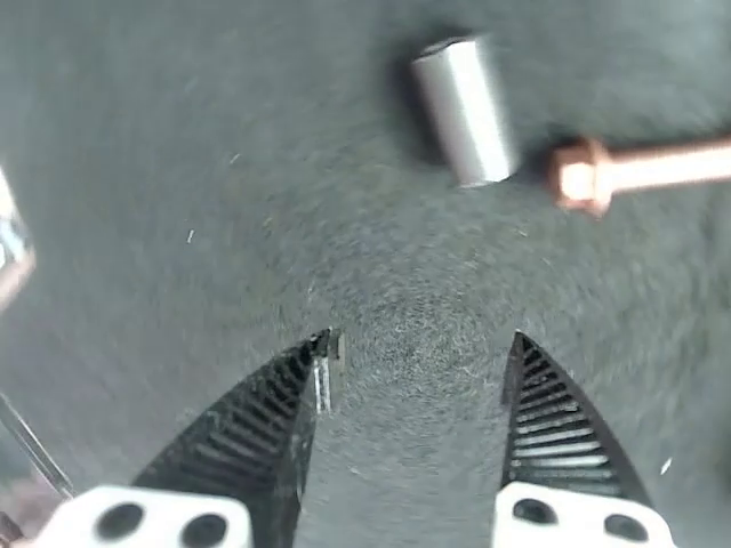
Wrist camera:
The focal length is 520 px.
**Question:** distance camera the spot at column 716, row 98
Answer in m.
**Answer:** 0.140 m

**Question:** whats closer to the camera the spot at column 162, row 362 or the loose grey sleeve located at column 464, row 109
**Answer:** The loose grey sleeve located at column 464, row 109

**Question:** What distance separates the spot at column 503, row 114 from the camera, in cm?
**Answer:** 14.2 cm

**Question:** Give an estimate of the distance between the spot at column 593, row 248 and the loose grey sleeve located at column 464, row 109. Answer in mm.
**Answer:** 67 mm

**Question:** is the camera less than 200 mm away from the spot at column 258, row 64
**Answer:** Yes

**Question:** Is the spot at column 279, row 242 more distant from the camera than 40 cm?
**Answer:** No

